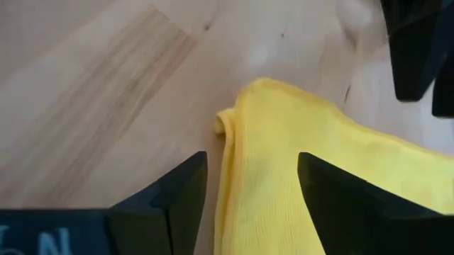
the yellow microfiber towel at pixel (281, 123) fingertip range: 49 millimeters
